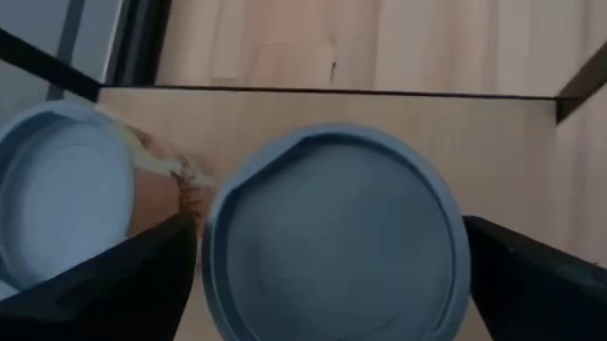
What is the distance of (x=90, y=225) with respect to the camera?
0.406 ft

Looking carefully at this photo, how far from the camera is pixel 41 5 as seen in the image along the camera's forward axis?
53.84 inches

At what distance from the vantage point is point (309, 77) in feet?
0.712

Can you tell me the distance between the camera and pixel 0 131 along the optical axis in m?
0.131

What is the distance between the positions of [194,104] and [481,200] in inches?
4.84

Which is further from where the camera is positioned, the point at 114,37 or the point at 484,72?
the point at 114,37

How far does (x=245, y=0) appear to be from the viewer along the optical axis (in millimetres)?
240

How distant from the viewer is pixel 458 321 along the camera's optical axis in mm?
86

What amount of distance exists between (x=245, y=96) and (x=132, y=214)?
0.251ft

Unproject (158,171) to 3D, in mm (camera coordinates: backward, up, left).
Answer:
(-129, 0, 46)

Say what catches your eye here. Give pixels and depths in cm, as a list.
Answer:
- shelf [400, 124]: 15.4 cm

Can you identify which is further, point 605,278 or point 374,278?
point 374,278

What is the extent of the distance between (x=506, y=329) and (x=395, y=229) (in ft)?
0.103

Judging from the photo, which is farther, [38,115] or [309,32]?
[309,32]

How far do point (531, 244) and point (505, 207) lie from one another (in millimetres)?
56

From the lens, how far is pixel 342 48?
0.709 feet

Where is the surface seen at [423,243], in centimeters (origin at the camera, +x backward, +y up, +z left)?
(-9.5, -1.7, -2.8)

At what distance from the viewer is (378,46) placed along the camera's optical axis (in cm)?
21.1
